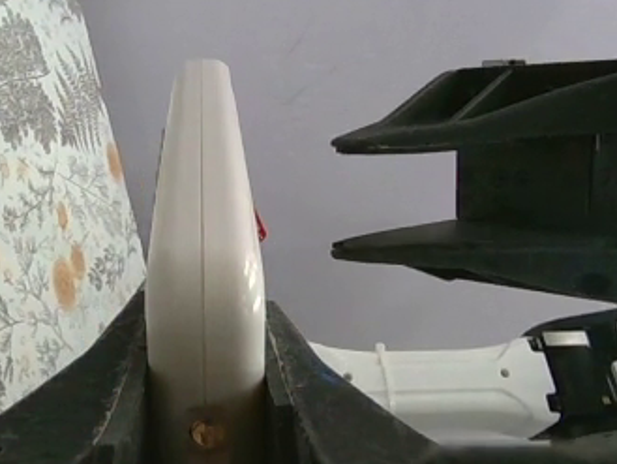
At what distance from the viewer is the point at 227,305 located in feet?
0.317

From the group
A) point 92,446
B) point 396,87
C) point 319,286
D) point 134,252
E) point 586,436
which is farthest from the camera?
point 319,286

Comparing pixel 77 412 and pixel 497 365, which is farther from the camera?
pixel 497 365

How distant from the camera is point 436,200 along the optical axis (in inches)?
31.69

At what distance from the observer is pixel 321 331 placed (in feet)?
2.757

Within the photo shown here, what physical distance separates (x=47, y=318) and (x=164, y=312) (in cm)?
41.4

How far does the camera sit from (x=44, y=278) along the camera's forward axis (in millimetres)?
481

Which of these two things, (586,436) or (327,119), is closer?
(586,436)

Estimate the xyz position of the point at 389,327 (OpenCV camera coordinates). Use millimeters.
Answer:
(88, 107, 844)

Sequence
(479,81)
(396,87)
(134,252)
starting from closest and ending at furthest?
(479,81), (134,252), (396,87)

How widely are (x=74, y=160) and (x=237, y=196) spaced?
510 millimetres

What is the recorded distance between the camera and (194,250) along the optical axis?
0.100m

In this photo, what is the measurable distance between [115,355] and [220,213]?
26 millimetres

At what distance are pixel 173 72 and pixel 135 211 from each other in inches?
6.15

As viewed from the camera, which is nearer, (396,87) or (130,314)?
(130,314)

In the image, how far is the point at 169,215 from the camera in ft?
0.356

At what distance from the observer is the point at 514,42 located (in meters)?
0.763

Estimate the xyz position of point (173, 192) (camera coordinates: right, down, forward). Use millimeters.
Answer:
(-21, -6, 115)

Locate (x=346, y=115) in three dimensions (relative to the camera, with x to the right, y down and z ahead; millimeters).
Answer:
(37, -121, 778)

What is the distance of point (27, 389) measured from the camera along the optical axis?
0.425 meters

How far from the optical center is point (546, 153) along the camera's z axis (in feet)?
0.869

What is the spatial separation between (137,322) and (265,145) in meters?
0.672

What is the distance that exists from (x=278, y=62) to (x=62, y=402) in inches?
27.67
